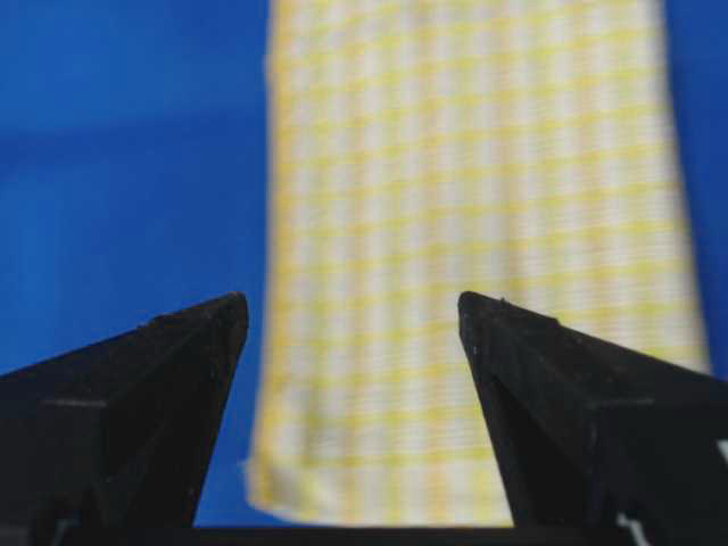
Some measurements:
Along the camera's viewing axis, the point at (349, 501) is 23.5 cm out.
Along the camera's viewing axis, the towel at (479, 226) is 24.8 cm out.
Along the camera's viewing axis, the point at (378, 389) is 24.3 cm out.
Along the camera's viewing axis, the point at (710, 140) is 24.0 cm out.
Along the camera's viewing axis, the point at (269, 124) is 27.8 cm out.
